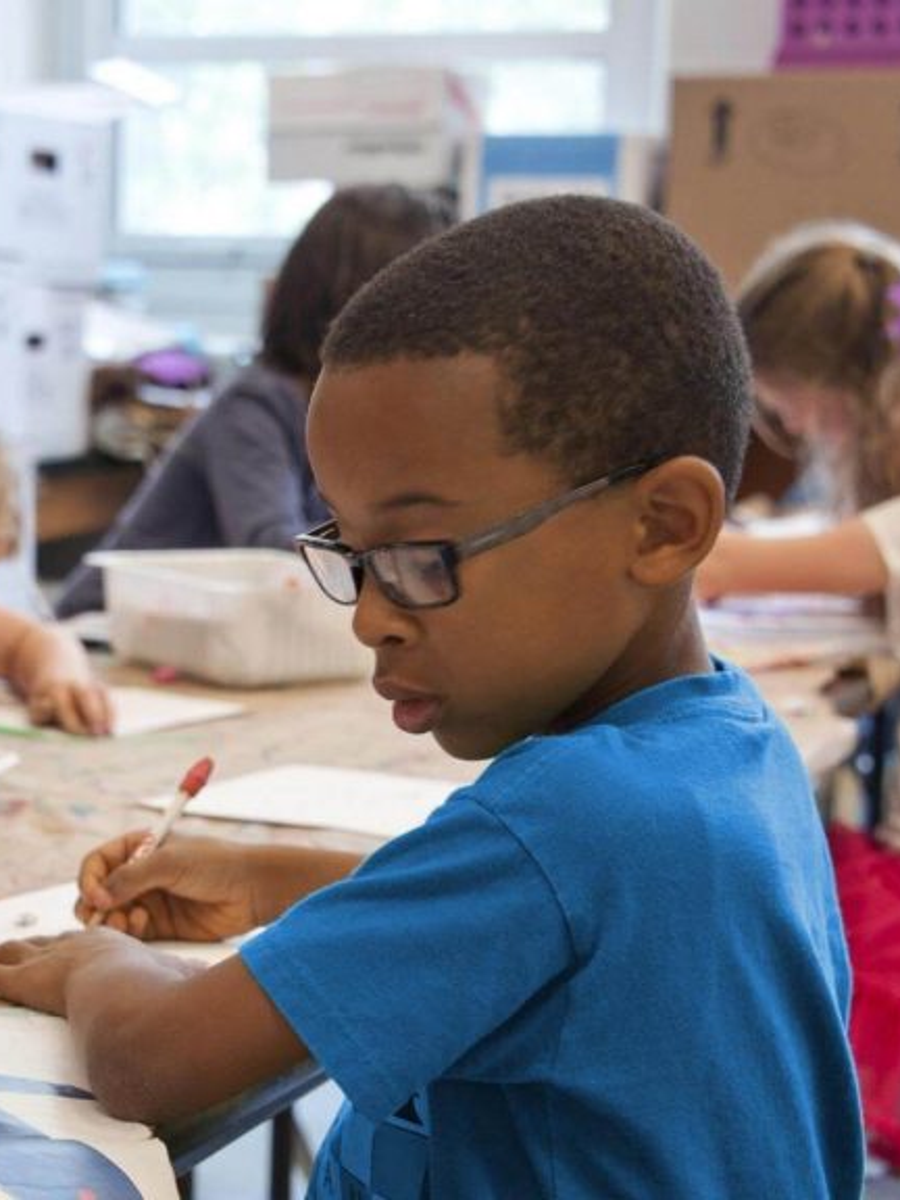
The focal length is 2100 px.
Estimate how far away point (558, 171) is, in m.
3.973
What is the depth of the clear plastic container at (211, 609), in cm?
203.1
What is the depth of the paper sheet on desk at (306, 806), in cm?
153.9
